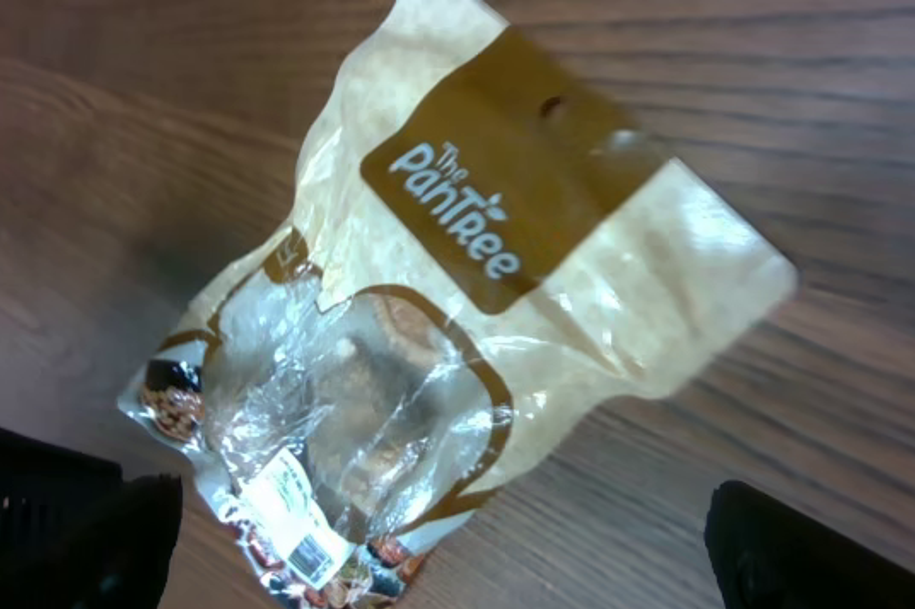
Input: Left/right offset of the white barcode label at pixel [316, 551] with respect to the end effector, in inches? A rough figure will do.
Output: left 2 in
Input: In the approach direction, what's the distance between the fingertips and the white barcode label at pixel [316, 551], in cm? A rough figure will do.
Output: 8 cm
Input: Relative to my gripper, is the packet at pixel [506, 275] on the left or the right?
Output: right
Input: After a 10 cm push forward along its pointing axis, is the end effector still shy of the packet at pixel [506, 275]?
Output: no
